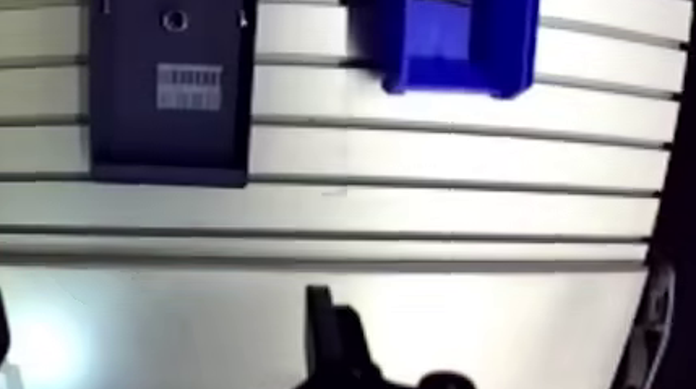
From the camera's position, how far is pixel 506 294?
0.574 m

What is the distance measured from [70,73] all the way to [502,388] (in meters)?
0.510

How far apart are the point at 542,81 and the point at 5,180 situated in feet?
1.556

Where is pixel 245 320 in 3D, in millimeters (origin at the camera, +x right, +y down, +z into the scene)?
(-91, 112, 544)

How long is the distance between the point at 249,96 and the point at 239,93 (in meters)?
0.019

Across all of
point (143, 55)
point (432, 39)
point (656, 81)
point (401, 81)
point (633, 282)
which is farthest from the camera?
point (633, 282)

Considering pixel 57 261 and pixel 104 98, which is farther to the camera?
pixel 57 261

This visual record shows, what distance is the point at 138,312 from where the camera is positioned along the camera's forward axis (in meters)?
0.524

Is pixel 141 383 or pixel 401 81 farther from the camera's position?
pixel 141 383

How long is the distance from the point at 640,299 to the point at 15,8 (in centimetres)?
66.4

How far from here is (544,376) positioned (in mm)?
616

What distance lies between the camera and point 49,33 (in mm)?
442

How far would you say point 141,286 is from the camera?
0.516 m

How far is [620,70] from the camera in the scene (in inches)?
20.49

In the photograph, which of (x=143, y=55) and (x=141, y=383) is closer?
(x=143, y=55)

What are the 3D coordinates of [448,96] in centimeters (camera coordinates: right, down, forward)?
(8.4, -8.1, 50.9)

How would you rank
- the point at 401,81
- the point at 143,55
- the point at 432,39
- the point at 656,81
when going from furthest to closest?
the point at 656,81, the point at 432,39, the point at 143,55, the point at 401,81

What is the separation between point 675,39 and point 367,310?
39.0 centimetres

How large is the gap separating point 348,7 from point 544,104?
0.190m

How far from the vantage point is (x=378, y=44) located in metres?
0.486

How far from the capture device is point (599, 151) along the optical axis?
21.51 inches

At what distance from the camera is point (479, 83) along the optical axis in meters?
0.475

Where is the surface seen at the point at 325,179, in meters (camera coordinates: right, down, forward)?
(-0.019, -0.013, 0.523)
